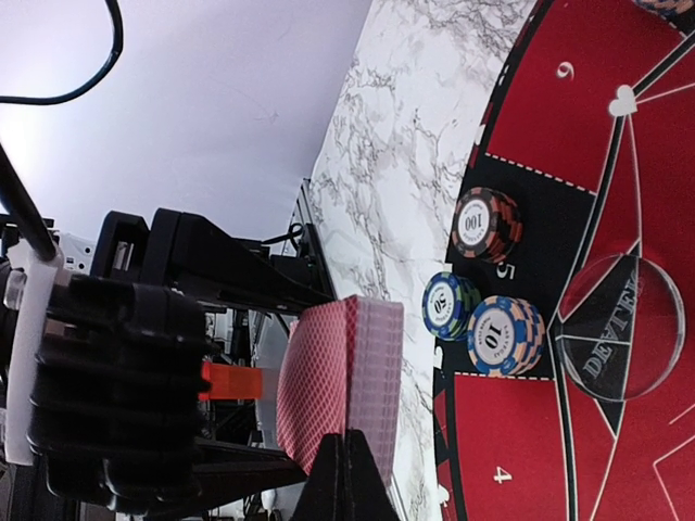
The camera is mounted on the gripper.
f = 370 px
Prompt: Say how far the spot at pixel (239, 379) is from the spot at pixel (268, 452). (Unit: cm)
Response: 73.2

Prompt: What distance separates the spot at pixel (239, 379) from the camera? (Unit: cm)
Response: 80.8

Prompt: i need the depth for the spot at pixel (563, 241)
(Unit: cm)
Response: 15.9

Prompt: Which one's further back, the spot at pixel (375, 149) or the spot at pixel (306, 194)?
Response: spot at pixel (306, 194)

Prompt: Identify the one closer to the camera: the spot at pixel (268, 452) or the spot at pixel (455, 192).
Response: spot at pixel (268, 452)

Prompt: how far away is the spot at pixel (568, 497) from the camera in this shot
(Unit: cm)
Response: 12.5

